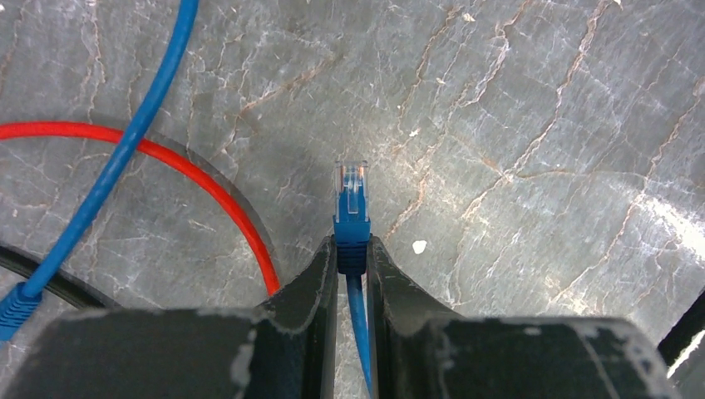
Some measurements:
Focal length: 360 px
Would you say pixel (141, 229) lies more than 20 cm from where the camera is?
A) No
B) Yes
A
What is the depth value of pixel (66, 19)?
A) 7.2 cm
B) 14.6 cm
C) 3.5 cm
B
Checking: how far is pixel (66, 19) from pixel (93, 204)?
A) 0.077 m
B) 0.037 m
A
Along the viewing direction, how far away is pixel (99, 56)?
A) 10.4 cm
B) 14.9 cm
B
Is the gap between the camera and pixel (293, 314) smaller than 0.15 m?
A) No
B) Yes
B
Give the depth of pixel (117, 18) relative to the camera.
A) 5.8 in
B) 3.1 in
A
